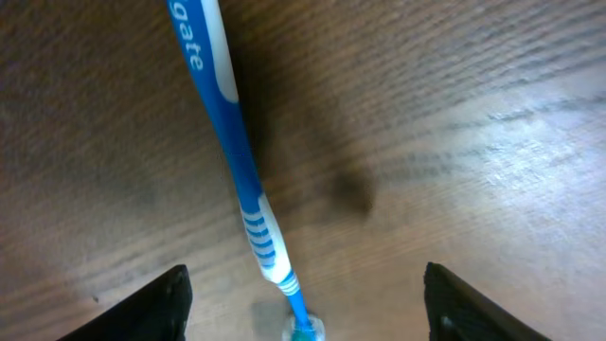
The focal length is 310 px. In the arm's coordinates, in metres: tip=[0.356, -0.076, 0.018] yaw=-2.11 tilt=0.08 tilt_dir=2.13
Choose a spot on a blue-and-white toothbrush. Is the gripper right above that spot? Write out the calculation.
Blue-and-white toothbrush: pixel (194, 13)
Spot straight below the gripper: (303, 222)
Error right in the picture ~ -0.026 m
Error up in the picture ~ 0.074 m
Picture right, in the arm's axes = (cos(yaw), sin(yaw)) = (cos(-2.11), sin(-2.11)) = (-0.513, -0.858)
Picture up, in the arm's axes = (-sin(yaw), cos(yaw)) = (0.858, -0.513)
Move = error right * picture right + error up * picture up = -0.026 * (-0.513, -0.858) + 0.074 * (0.858, -0.513) = (0.077, -0.016) m
New position = tip + move = (0.356, -0.076) + (0.077, -0.016) = (0.433, -0.092) m
Length of the move = sqrt(0.077**2 + (-0.016)**2) = 0.079 m
Lined up (within 0.02 m)? 0.079 >= 0.02, so no
